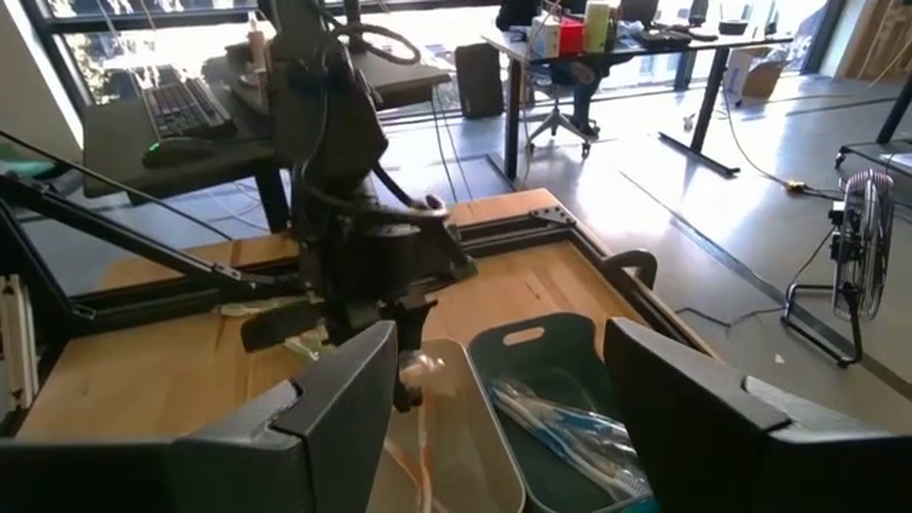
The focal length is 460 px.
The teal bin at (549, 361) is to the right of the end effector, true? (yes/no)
Yes.

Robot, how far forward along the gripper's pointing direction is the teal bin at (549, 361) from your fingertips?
Approximately 0.347 m.

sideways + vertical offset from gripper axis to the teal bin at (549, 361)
Right: 0.083 m / down: 0.237 m.

